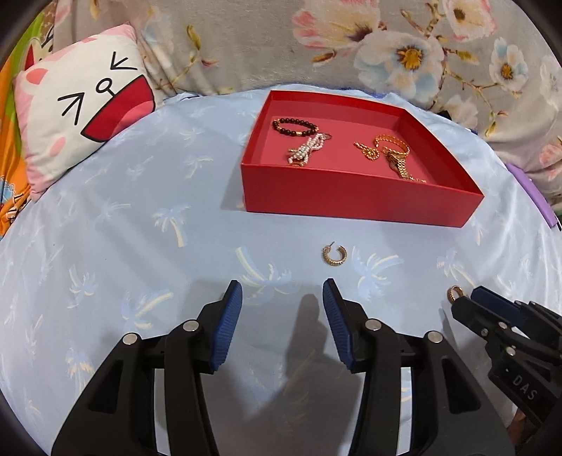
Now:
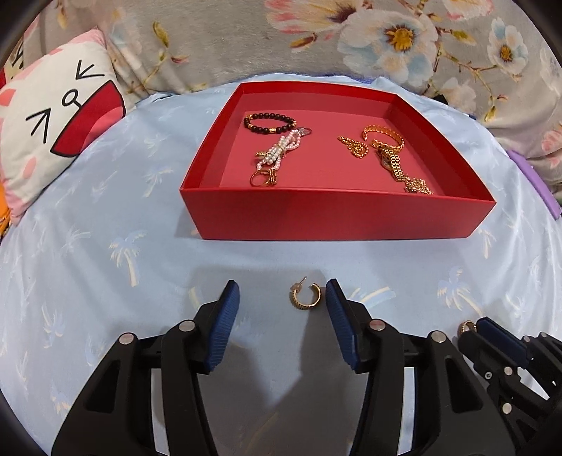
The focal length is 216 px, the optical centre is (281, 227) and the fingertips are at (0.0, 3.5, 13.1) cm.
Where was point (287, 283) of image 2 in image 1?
[318, 246]
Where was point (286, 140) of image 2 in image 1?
[313, 141]
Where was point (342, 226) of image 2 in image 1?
[361, 205]
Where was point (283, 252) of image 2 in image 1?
[313, 223]
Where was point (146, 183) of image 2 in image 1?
[187, 167]
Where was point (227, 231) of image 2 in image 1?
[270, 204]
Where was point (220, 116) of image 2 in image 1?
[260, 115]
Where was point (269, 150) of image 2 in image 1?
[299, 148]
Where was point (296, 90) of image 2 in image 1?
[318, 100]
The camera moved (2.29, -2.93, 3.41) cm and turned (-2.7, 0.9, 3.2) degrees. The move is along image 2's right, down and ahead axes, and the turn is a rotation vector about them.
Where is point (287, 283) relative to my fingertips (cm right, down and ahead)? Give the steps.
In image 1: (318, 246)
Lens distortion: small
Without the rotation = (318, 246) rotated by (2.7, -0.9, -3.2) degrees = (315, 234)
Disparity in y = 234 - 283 = -49 px
Pixels from centre = 234 - 227 = 7 px
Depth = (focal length · move down - pixels from centre · move ahead) / disparity = (216 · (-2.93) - 7 · 3.41) / (-49) = (-632.88 - 23.87) / (-49) = -656.75 / (-49) = 13.4 cm
Right of the camera = (x - centre x) · depth / focal length = (287 - 281) · 13.4 / 216 = 0.4 cm
Down from the camera = (y - centre y) · depth / focal length = (283 - 227) · 13.4 / 216 = 3.5 cm
From the fingertips = (right, down, depth) - fingertips = (0.4, 3.5, 13.4) - (0.0, 3.5, 13.1) = (0.4, 0.0, 0.3) cm
Would closing now pinch that exact spot? yes
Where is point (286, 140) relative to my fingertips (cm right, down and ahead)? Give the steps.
In image 1: (313, 141)
Lens distortion: too large to triangulate
Depth by eye ≈ 20.4 cm
Right of the camera ≈ 0.5 cm
Down from the camera ≈ -8.8 cm
From the fingertips = (right, down, depth) - fingertips = (0.5, -8.8, 20.4) - (0.0, 3.5, 13.1) = (0.5, -12.3, 7.3) cm
Would closing now pinch that exact spot? no
